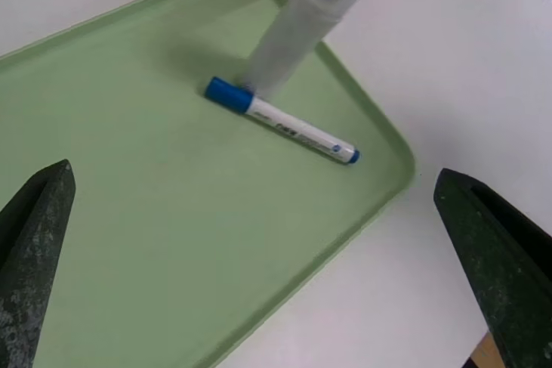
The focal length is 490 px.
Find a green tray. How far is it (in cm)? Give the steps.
Pixel: (217, 211)
Edge pixels: (44, 39), (251, 331)
Span in the image = sqrt((251 - 44)^2 + (331 - 39)^2) = 358 px
Real span ≈ 27.0 cm
Depth = focal length * real span / span in the image = 490 * 27.0 / 358 = 37.0 cm
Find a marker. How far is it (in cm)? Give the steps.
Pixel: (224, 94)
Edge pixels: (208, 85), (359, 157)
Span in the image = sqrt((359 - 208)^2 + (157 - 85)^2) = 167 px
Real span ≈ 14.5 cm
Depth = focal length * real span / span in the image = 490 * 14.5 / 167 = 42.5 cm
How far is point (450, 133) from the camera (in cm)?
49.0
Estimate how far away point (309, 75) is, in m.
0.454
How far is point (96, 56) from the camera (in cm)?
39.0
